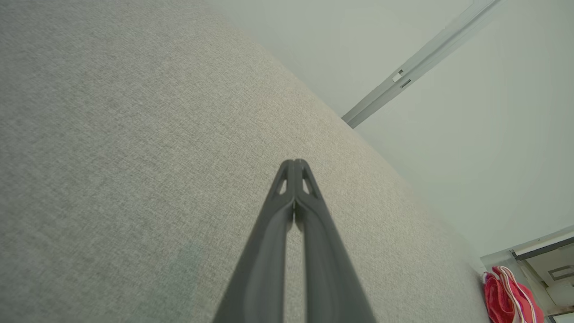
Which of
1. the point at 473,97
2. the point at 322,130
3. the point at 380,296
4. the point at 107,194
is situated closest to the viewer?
the point at 107,194

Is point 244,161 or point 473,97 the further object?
point 473,97

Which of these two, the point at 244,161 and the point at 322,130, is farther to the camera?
the point at 322,130

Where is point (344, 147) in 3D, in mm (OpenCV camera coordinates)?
(90, -15, 345)

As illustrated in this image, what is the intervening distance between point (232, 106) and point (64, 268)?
0.172 m

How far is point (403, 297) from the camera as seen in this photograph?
23.1cm

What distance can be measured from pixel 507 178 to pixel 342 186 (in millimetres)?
916

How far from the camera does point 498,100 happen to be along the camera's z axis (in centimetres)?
63.5

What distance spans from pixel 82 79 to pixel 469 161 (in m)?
1.028

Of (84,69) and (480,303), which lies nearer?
(84,69)

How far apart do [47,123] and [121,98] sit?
0.046 meters

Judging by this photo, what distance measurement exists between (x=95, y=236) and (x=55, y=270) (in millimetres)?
21

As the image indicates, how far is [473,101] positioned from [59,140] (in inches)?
35.40

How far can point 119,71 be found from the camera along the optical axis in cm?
16.5

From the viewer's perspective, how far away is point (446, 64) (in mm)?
614

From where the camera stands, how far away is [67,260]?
10.0 centimetres

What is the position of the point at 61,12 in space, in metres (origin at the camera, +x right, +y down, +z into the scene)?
(-0.179, -0.115, 0.160)

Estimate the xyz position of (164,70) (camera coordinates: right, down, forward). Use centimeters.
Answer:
(-11.1, -7.8, 19.4)

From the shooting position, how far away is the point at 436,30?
0.561m

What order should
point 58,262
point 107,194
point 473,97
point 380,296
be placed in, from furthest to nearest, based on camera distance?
point 473,97 → point 380,296 → point 107,194 → point 58,262

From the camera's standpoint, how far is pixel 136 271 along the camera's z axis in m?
0.114

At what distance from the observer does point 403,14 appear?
55.4cm

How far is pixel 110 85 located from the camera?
0.155 m
